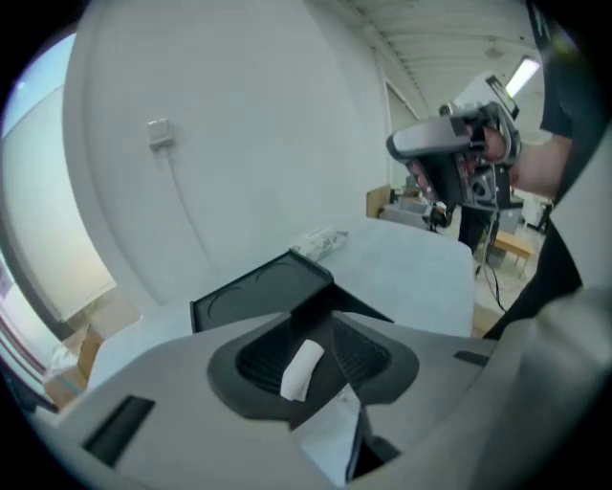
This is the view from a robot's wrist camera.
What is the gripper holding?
It appears to be holding a small white object between its black ribbed fingers.

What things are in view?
Black tray, small white object, plastic pack, white table, cardboard box, another gripper device

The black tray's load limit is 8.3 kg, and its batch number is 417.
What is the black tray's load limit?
The black tray's load limit is 8.3 kg.

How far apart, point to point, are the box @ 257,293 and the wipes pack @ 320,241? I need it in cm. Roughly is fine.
roughly 22 centimetres

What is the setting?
A white table by a white wall in a workspace

